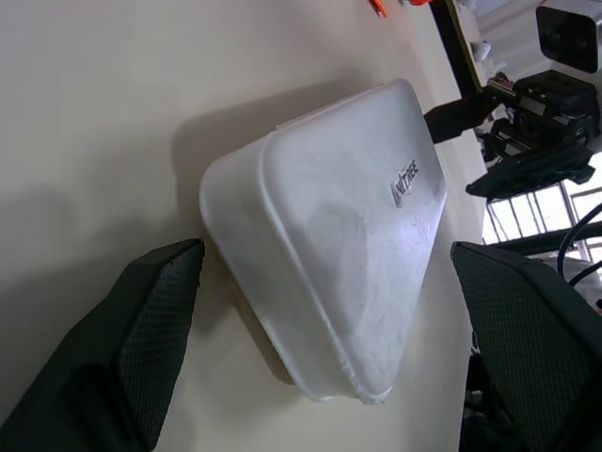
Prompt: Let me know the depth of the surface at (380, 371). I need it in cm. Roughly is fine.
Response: 10 cm, roughly.

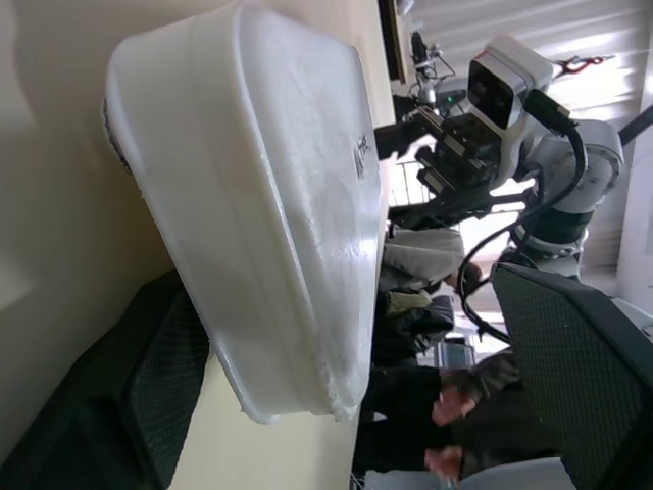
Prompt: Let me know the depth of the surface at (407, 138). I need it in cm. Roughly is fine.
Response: 30 cm, roughly.

